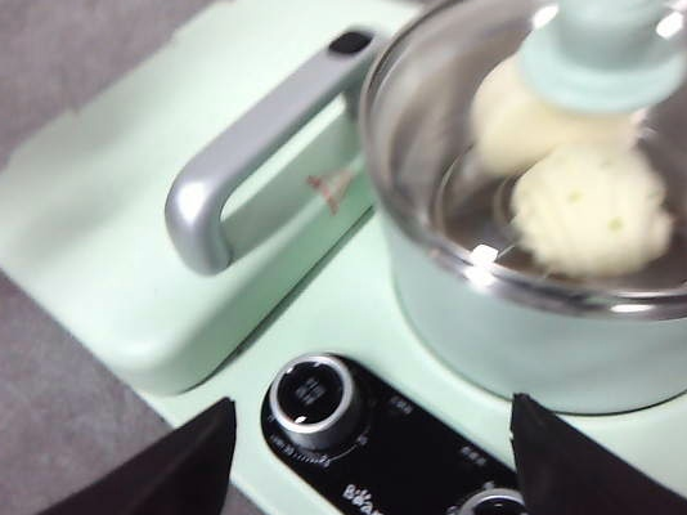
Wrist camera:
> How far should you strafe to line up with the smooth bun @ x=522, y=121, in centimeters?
From here, 5.9 cm to the right.
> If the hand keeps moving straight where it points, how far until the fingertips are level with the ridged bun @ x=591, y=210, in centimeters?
I'd say 9.0 cm.
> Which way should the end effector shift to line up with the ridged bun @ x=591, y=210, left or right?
Pretty sure it's right.
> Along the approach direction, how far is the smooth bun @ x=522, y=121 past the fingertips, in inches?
5.2 in from the fingertips.
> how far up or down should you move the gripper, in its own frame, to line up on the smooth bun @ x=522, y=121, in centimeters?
Go 4.6 cm up.
